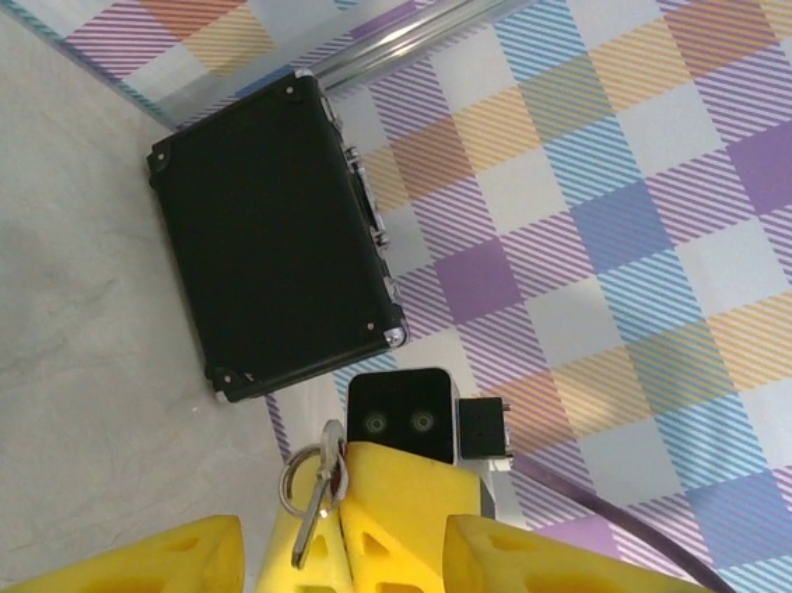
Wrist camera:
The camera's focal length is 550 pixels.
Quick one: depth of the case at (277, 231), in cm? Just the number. 54.9
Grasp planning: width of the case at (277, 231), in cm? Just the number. 21.8
